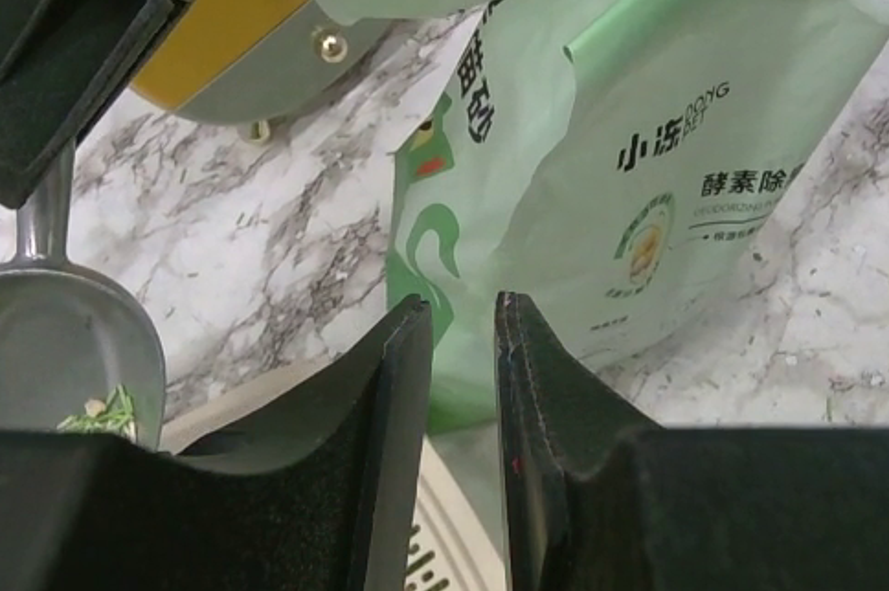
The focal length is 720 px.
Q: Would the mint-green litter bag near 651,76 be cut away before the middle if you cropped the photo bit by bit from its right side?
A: Yes.
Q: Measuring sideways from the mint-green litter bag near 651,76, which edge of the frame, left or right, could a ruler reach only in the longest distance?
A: Left.
